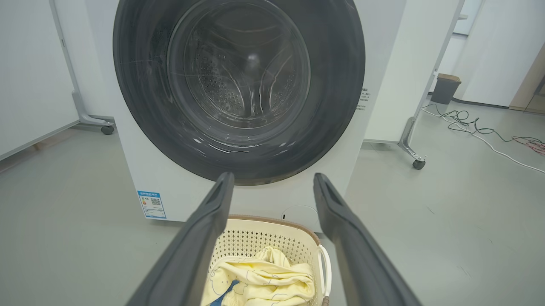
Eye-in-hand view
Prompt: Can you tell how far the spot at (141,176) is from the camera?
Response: That's 0.557 meters.

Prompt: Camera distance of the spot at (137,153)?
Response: Looks like 0.519 meters.

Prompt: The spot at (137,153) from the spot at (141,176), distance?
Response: Roughly 0.075 meters.

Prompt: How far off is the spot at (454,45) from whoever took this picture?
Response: The spot at (454,45) sits about 2.544 meters away.

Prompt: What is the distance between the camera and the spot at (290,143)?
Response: Approximately 0.472 meters.

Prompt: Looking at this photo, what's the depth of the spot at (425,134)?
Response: It's about 1.582 meters away.

